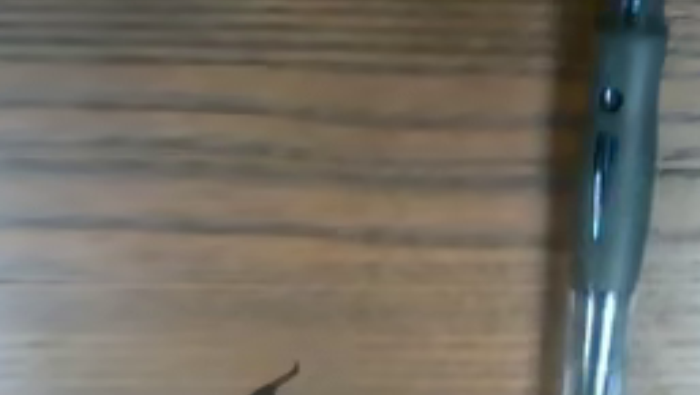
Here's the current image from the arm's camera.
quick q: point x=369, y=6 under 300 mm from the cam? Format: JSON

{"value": true}

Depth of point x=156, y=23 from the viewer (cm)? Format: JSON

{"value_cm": 13.6}

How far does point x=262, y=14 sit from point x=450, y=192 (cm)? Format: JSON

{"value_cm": 3.9}

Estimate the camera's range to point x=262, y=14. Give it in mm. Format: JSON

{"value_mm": 132}

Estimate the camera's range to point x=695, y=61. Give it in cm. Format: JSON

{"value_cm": 12.2}

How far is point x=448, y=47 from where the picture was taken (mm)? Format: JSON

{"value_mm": 129}

